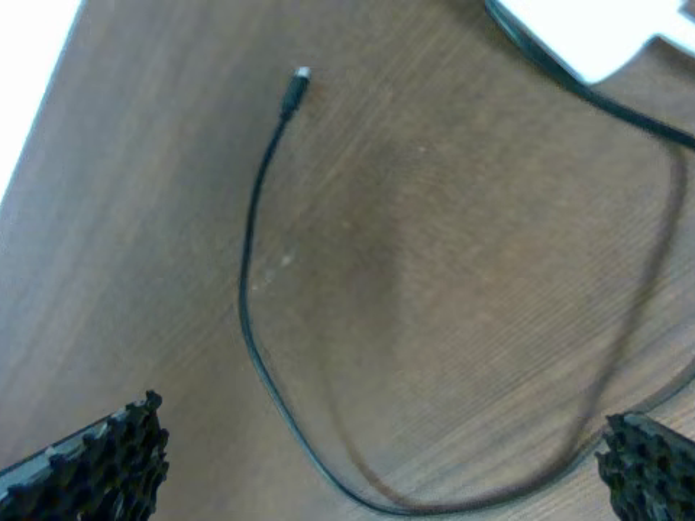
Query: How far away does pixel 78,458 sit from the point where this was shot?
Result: 7.4cm.
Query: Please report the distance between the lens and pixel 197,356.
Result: 34.8cm.
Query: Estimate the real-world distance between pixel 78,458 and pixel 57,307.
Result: 42.4cm.
